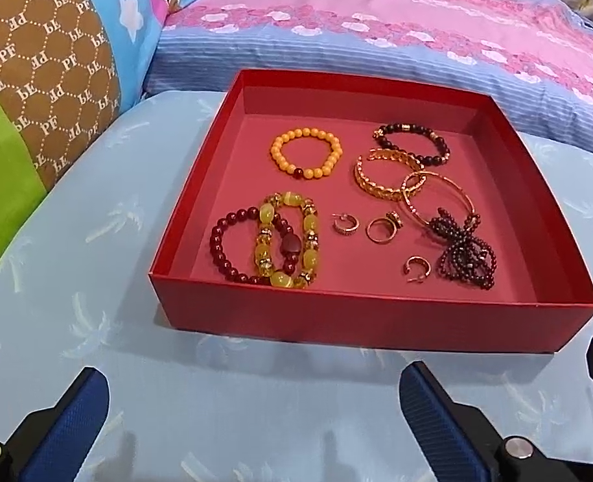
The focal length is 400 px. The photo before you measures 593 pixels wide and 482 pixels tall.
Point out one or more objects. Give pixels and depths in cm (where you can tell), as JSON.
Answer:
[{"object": "orange bead bracelet", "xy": [306, 152]}, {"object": "gold chain bangle", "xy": [383, 175]}, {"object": "dark red bead bracelet", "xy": [227, 249]}, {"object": "light-blue table", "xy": [69, 353], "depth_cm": 19.4}, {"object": "thin gold bangle", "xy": [437, 196]}, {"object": "red tray", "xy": [353, 318], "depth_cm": 18.6}]

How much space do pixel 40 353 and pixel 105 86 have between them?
0.869 ft

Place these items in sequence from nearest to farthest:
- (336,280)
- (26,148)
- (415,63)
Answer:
1. (336,280)
2. (26,148)
3. (415,63)

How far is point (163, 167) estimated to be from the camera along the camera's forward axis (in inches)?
12.18

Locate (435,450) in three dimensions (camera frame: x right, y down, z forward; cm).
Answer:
(3.7, 5.2, 8.7)

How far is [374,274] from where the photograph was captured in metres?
0.242

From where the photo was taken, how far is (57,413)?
7.7 cm

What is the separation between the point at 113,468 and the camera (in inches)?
6.08

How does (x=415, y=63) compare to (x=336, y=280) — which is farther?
(x=415, y=63)

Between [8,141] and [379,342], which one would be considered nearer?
[379,342]

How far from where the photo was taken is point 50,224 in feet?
0.850

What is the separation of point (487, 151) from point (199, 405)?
1.028 feet

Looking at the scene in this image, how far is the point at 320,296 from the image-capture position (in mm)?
173

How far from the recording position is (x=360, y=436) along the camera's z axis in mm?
175

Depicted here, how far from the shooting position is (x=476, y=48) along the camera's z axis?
46.3cm

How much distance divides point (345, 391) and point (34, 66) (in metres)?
0.331

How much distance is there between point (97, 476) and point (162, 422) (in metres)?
0.045

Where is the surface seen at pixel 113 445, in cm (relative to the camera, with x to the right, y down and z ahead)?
(-8.8, 10.1, 16.2)
